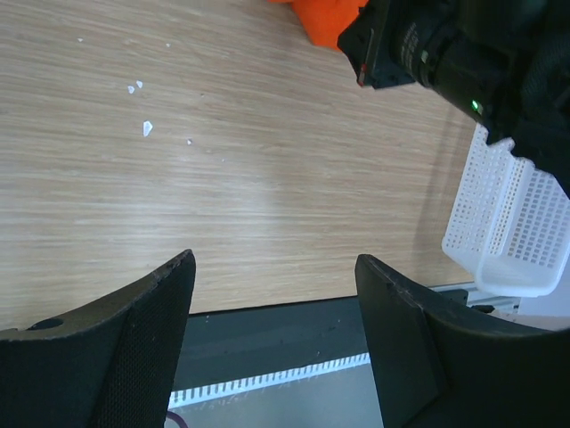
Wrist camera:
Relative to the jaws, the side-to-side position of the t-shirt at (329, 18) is 6.0cm to the right.
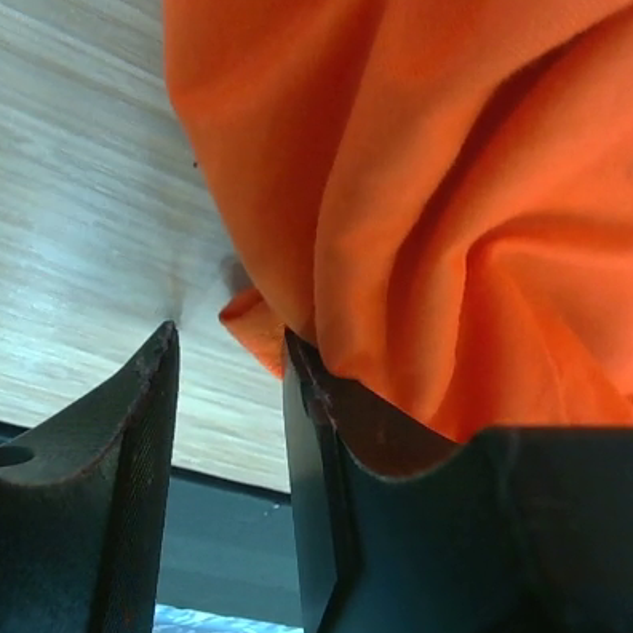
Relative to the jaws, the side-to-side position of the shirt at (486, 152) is 4.2cm to the right.
